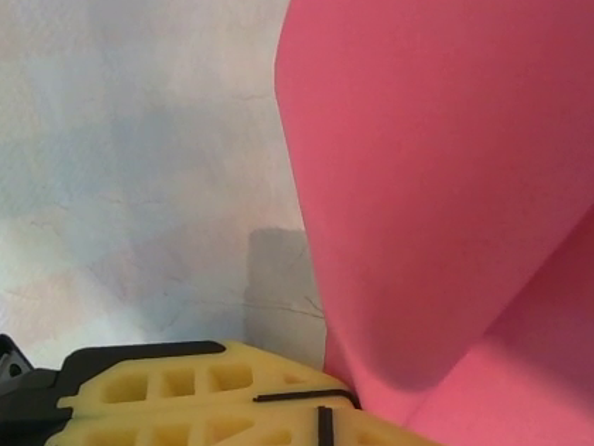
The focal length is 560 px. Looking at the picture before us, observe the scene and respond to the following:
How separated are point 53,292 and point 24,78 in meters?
0.109

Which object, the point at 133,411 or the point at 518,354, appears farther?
the point at 133,411

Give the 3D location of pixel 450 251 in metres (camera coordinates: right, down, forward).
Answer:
(0.027, 0.005, 0.096)

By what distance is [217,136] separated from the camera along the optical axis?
0.463ft

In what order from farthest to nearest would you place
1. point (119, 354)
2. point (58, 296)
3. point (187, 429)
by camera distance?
point (58, 296) > point (119, 354) > point (187, 429)

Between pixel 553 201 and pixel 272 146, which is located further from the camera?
pixel 272 146

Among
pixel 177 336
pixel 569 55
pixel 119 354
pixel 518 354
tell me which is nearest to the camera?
pixel 569 55

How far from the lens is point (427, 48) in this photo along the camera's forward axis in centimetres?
8.9

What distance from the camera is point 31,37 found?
20.3 cm

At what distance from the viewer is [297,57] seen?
11.3 centimetres

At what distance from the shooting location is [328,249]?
4.81 inches

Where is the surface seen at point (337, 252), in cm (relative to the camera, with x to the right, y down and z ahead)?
(0.9, 0.6, 12.0)

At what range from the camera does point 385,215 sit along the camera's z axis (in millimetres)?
106

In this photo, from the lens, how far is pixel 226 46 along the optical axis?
12.8cm

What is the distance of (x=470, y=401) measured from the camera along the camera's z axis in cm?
10.7

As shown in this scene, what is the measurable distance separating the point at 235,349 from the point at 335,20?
0.272 feet

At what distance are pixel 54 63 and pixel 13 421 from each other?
0.414 feet

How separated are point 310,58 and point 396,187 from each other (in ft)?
0.103

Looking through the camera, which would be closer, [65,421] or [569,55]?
[569,55]

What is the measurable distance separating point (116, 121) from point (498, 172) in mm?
129

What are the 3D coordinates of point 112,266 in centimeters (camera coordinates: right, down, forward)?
(-7.0, 1.7, 21.5)

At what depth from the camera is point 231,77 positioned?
0.130 metres

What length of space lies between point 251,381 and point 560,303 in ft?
0.251
